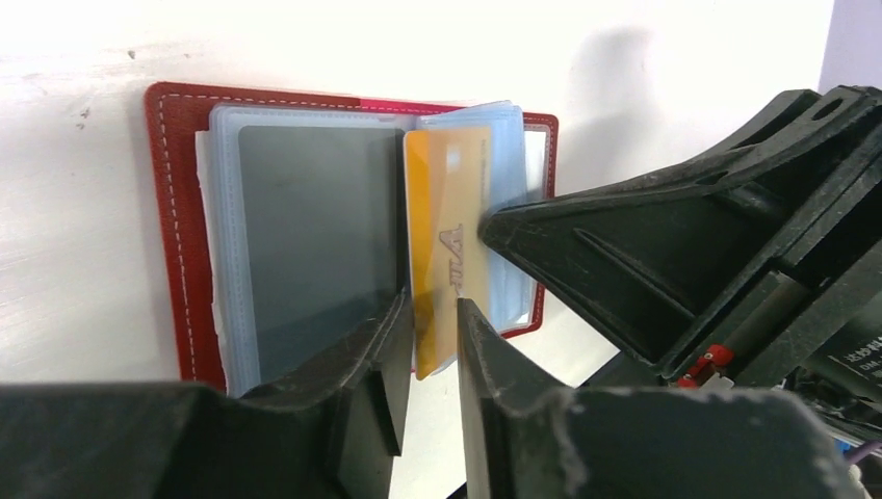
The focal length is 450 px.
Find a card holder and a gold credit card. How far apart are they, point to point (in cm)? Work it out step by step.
Card holder: pixel (179, 103), depth ≈ 11.1 cm
Gold credit card: pixel (445, 153), depth ≈ 15.8 cm
Difference in the image plane ≈ 6.6 cm
Depth difference = 15.8 − 11.1 = 4.7 cm
Total distance = √(difference in the image plane² + depth difference²) = √(6.6² + 4.7²) = 8.1 cm
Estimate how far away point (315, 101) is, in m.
0.134
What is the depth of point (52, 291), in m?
0.104
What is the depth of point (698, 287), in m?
0.149
